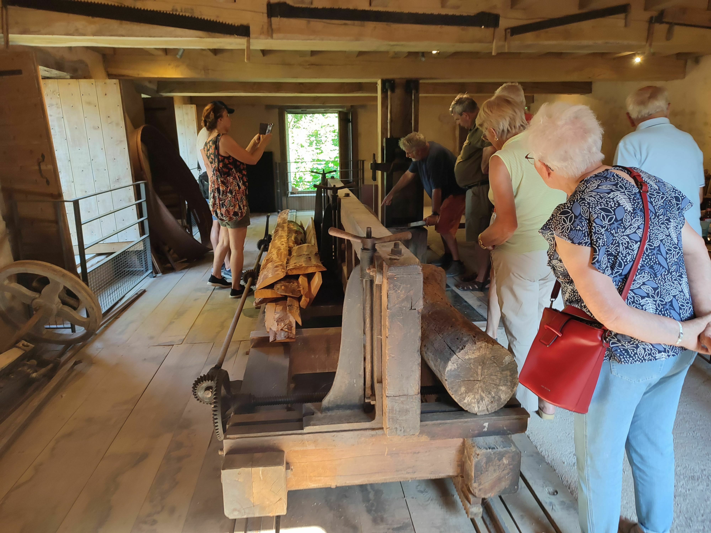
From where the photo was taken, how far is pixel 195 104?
8984mm

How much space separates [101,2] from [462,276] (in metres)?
3.53

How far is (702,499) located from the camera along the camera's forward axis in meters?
1.78

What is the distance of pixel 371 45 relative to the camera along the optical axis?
334 centimetres

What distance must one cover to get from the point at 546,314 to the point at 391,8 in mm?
2643

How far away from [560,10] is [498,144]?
5.87ft

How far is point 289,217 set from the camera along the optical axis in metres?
4.83

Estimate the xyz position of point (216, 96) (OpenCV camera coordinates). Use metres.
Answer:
(-2.53, -3.11, 8.86)

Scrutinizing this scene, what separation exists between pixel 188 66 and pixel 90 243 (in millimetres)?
2000

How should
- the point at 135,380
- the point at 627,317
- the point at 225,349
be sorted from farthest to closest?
1. the point at 135,380
2. the point at 225,349
3. the point at 627,317

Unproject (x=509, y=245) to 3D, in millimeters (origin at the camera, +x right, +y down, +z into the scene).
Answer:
(685, -95, 2160)

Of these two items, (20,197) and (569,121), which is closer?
(569,121)

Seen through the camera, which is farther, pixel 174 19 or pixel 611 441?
pixel 174 19

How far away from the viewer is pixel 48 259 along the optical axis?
3.37m

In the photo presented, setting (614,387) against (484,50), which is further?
(484,50)

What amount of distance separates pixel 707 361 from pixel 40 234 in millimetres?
4346

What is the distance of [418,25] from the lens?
10.8ft

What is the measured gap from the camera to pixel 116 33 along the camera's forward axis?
9.73 ft

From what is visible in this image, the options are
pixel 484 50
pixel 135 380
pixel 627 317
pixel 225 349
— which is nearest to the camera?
pixel 627 317

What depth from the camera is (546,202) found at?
209 cm

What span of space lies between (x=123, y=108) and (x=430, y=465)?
14.9 feet

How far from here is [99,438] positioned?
2268 millimetres

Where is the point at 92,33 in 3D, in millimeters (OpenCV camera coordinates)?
(-1588, -1410, 2930)
